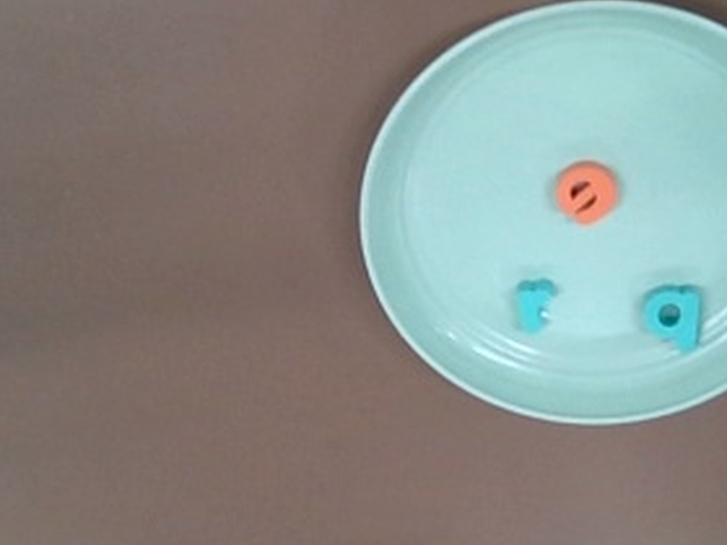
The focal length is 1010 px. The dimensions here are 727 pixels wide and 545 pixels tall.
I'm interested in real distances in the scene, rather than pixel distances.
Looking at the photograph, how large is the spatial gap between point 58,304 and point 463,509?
23.5 cm

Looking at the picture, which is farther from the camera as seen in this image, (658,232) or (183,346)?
(183,346)

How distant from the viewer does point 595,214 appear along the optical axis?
0.429 metres

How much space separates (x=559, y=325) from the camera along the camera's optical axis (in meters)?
0.462

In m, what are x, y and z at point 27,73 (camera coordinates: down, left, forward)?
(-0.084, 0.142, 0.451)

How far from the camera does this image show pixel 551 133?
41.7cm

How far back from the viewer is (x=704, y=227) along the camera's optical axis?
16.74 inches

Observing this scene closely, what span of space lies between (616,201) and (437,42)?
0.332ft

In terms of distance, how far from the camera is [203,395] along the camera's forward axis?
20.89 inches

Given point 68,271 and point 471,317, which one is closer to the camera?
point 471,317

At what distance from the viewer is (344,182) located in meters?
0.451

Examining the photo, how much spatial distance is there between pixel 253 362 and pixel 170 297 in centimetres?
5.2

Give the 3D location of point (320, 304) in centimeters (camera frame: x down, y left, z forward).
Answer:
(1.6, 1.9, 48.8)

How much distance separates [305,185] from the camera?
0.455 metres

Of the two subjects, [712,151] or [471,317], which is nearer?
[712,151]

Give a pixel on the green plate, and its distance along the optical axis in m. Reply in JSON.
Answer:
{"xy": [473, 138], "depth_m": 0.424}

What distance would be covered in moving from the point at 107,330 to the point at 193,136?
12.3 centimetres

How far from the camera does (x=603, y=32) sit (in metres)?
0.388
